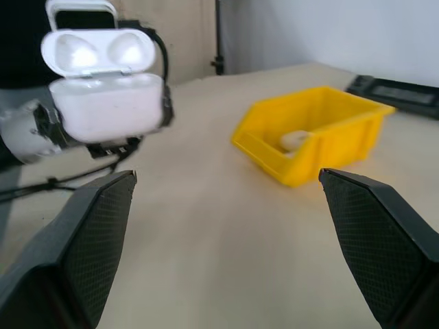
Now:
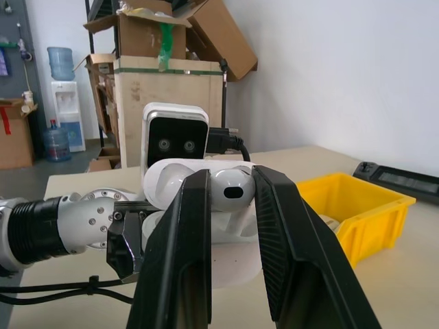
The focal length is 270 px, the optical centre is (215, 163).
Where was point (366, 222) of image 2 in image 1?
[334, 131]
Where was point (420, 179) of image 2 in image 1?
[416, 91]
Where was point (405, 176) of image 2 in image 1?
[400, 88]
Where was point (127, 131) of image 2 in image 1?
hidden
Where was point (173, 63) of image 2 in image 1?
out of view
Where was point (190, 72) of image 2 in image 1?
out of view
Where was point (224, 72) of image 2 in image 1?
out of view
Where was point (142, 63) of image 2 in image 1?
out of view
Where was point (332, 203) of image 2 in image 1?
[313, 118]
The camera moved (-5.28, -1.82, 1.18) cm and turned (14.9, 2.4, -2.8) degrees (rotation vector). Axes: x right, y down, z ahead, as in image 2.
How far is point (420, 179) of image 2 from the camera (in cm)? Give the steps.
In image 1: (416, 91)
Lens distortion: small
Without the rotation = (416, 91) rotated by (-14.9, -2.4, 2.8) degrees = (395, 173)
Disparity in x = 395 − 420 = -25 px
Pixels from centre = 395 − 215 = 180 px
Depth = (focal length × move right − pixels from centre × move ahead) / disparity = (270 × (-5.28) − 180 × 1.18) / (-25) = (-1425.6 − 212.4) / (-25) = -1638 / (-25) = 65.5 cm
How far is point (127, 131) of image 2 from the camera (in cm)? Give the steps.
In image 1: hidden, so can't triangulate
Depth ≈ 102.5 cm
